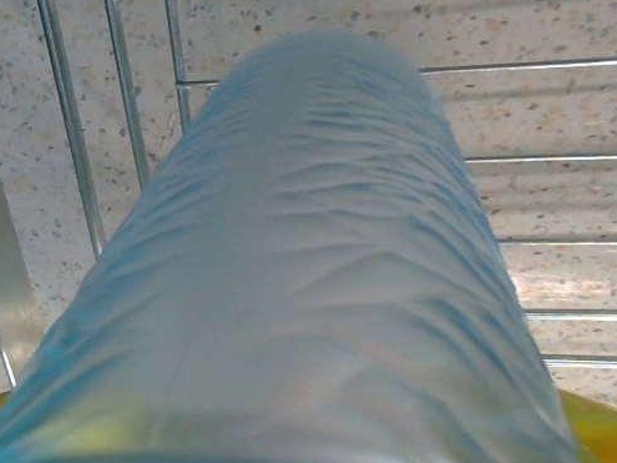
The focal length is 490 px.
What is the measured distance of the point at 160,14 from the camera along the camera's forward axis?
0.176 meters

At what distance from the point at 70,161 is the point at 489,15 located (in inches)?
6.84

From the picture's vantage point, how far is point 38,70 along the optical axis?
0.614 feet

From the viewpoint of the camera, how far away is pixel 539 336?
0.218 metres

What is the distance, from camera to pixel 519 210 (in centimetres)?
19.6

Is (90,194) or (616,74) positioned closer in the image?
(616,74)

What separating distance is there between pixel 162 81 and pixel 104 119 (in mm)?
31

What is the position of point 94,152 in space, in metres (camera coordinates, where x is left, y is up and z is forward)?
(0.091, 0.033, 0.199)

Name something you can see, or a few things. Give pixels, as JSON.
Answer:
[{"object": "pale blue cup", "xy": [298, 297]}]

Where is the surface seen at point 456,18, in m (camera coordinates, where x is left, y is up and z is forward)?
(-0.052, 0.074, 0.171)

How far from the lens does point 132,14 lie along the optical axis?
0.580ft

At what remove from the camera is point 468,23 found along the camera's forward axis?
0.171 m

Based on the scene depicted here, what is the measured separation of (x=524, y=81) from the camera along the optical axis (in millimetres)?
178

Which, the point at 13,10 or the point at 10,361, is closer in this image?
the point at 13,10

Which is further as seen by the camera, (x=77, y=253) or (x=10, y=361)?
(x=10, y=361)

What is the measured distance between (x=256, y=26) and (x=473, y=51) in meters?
0.078

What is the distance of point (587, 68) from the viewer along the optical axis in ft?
0.573

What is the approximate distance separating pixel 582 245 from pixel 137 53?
19.1cm
